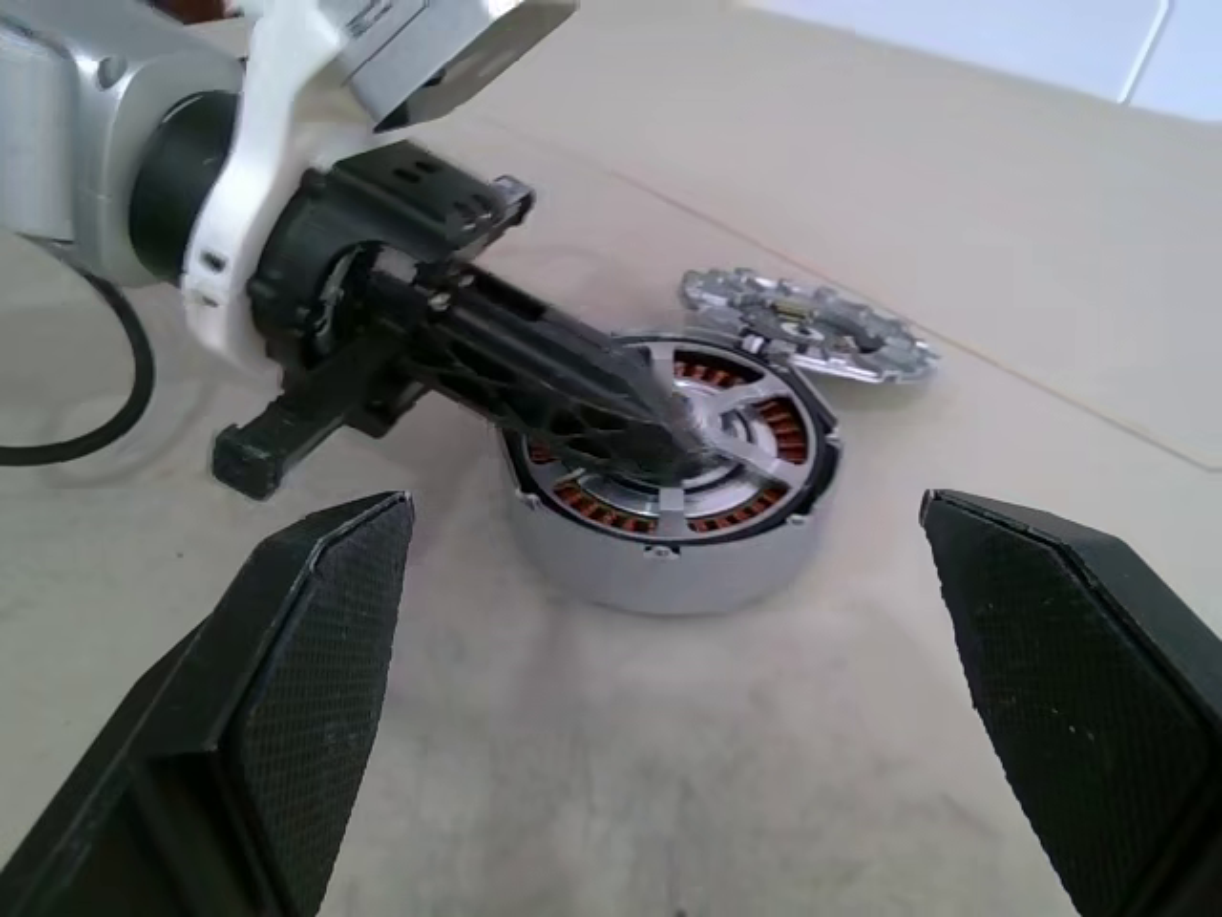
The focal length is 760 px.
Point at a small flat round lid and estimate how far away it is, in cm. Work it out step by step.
Position in the image: (810, 319)
Opposite edges: (685, 276), (929, 374)
Size in pixels = sqrt((929 - 685)**2 + (374 - 276)**2) = 263 px
Physical size ~ 9.1 cm
Distance from the camera = focal length * physical size / size in pixels = 760 * 9.1 / 263 = 26.3 cm
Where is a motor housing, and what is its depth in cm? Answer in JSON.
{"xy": [669, 516], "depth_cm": 18.2}
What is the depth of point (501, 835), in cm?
15.0
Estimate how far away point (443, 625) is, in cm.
18.7
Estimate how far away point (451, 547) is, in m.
0.205
